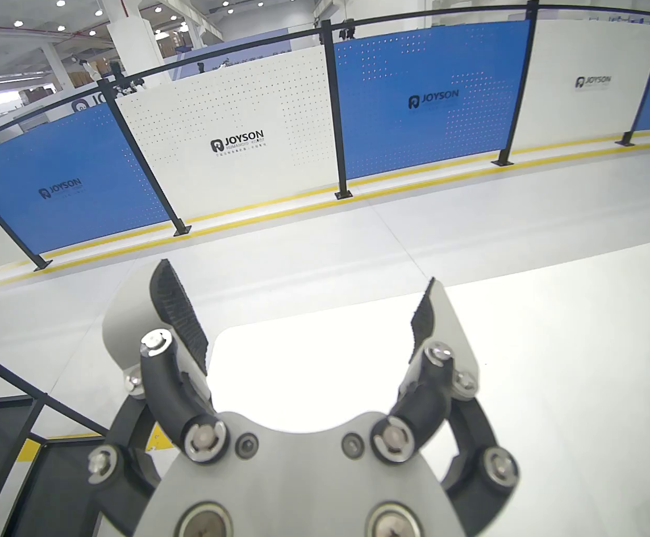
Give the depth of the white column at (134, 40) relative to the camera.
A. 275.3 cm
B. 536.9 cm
A
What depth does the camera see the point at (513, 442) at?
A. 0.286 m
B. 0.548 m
A
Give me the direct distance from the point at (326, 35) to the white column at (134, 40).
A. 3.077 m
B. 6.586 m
A
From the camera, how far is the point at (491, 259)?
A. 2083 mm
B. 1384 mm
B
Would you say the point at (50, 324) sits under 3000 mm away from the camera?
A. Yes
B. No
A
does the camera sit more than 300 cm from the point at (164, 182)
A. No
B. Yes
A
